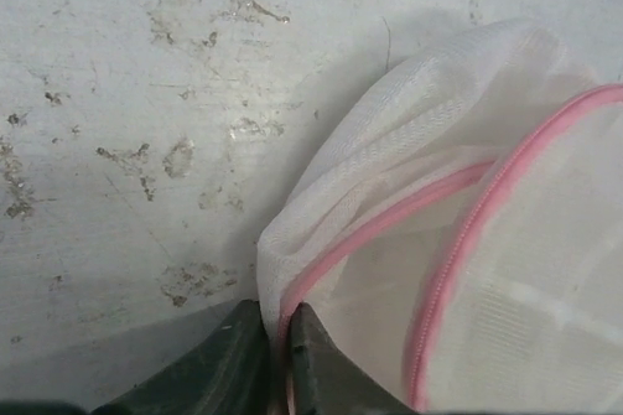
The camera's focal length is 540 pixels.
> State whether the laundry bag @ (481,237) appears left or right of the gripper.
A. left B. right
B
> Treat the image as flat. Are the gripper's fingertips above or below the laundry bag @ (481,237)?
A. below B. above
A
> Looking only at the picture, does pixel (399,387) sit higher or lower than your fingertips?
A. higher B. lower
B
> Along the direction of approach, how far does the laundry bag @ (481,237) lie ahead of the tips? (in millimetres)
19 millimetres
